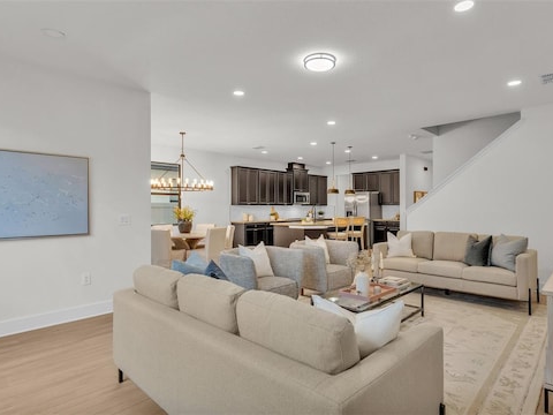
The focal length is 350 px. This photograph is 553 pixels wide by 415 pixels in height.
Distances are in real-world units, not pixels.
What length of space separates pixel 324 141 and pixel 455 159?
8.41ft

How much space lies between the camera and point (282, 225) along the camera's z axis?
864 centimetres

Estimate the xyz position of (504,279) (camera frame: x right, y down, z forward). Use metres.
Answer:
(2.58, 0.81, 3.75)

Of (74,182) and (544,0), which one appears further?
(74,182)

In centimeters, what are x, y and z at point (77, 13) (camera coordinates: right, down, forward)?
(-143, -141, 261)

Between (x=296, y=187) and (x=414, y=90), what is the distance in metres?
6.53

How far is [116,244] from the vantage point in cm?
414

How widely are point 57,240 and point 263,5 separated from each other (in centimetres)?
309

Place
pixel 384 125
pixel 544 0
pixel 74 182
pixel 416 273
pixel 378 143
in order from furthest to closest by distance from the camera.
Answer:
1. pixel 378 143
2. pixel 384 125
3. pixel 416 273
4. pixel 74 182
5. pixel 544 0

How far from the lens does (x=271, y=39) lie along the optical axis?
2903mm

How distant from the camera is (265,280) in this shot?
3.59 meters

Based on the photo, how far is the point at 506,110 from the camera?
4.76 metres

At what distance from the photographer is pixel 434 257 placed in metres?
4.80

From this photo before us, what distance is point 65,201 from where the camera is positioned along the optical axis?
3.76 metres

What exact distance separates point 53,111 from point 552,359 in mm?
4725

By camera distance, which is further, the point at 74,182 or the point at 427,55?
the point at 74,182

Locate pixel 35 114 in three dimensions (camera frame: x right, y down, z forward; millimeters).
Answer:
(-2402, -929, 3624)

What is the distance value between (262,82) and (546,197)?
13.5 feet

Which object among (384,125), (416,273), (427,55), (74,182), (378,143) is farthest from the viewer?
(378,143)

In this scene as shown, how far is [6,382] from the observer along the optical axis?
100 inches

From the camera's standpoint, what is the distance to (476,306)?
3.99 m

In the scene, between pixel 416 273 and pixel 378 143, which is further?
pixel 378 143

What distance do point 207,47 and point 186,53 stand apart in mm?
259
